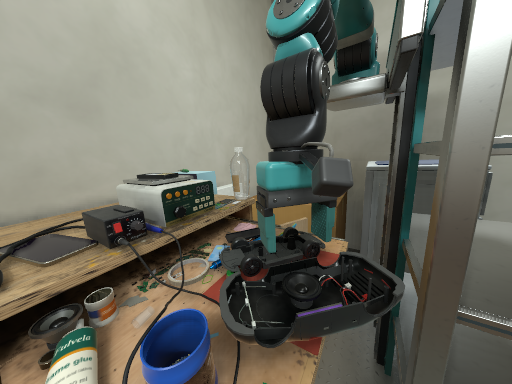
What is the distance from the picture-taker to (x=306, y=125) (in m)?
0.198

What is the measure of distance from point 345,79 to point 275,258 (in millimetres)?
607

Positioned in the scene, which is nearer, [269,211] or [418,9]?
[269,211]

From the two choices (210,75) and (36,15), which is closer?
(36,15)

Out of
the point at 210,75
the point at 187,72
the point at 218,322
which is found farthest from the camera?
the point at 210,75

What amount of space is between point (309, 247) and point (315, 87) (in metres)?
0.293

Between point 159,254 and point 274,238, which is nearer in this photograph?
point 274,238

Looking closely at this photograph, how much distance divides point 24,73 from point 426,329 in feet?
3.520

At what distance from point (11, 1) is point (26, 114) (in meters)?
0.275

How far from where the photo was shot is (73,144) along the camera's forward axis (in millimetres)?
565

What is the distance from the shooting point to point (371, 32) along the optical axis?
1.571 feet

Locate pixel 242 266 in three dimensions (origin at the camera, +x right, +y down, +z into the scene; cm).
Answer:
(-2.4, 13.5, 32.5)

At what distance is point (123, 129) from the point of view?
0.675 m

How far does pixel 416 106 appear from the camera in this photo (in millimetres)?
439

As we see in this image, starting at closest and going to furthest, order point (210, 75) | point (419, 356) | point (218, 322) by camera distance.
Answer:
point (218, 322) < point (419, 356) < point (210, 75)

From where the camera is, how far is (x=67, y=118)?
1.806ft

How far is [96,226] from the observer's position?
1.034 feet

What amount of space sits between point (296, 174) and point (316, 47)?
0.138 m

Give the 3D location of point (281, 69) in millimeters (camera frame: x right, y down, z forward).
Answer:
(27, -130, 191)

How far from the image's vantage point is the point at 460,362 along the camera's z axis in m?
0.430

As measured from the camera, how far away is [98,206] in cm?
62.8

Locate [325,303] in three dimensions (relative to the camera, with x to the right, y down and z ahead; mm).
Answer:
(103, 166, 267)

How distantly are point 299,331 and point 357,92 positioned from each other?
595 mm
